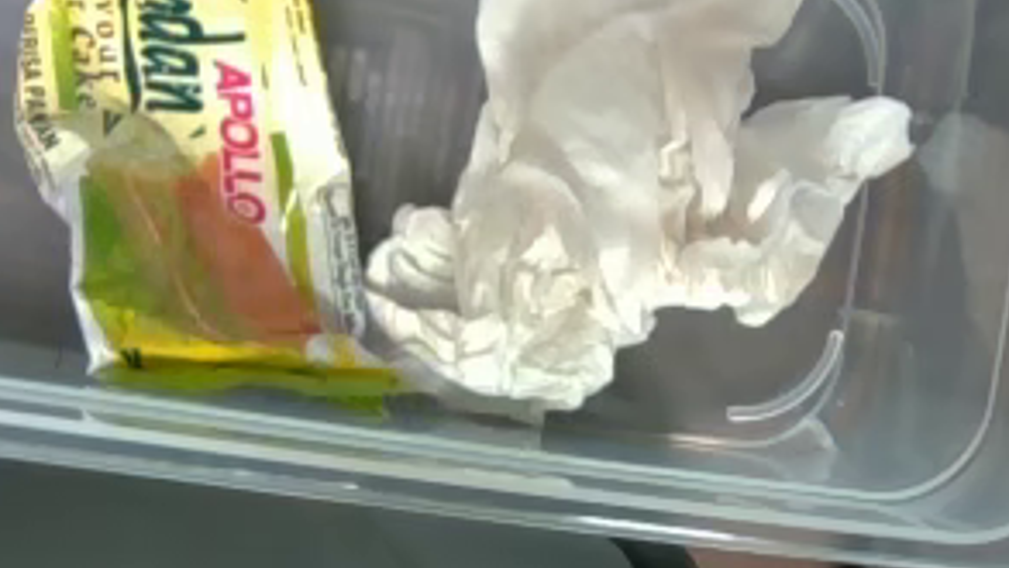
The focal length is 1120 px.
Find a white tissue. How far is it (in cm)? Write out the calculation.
Position in the image: (638, 208)
Edge pixels: (484, 57), (787, 306)
Size in pixels = sqrt((787 - 484)**2 + (306 - 57)**2) = 392 px
Actual size ~ 7.7 cm
Distance from the camera = focal length * actual size / size in pixels = 1120 * 7.7 / 392 = 22.0 cm
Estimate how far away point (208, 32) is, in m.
0.214
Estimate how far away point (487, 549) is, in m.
0.247
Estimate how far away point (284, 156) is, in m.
0.222
